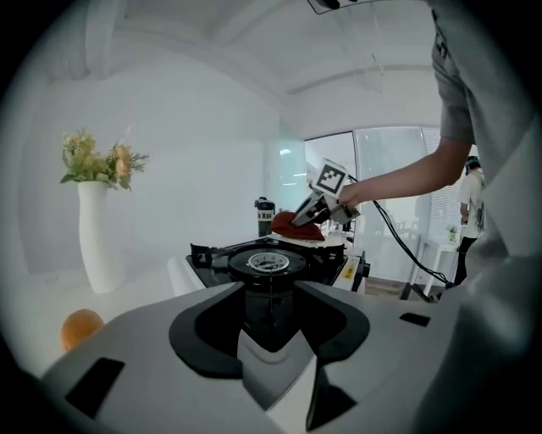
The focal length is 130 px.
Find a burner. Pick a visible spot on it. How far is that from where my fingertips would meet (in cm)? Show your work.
Where the fingertips would meet: pixel (279, 278), depth ≈ 11.0 cm
Burner: pixel (269, 262), depth ≈ 21.9 cm
Ahead = object depth - fingertip depth = 21.9 - 11.0 = 10.9 cm
Right of the fingertips ≈ -0.9 cm
Down from the fingertips ≈ 2.3 cm
Distance = √(ahead² + right² + down²) = √(10.9² + (-0.9)² + 2.3²) = 11.2 cm
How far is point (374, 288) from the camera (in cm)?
132.6
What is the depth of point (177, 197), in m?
0.814
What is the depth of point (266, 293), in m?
0.128
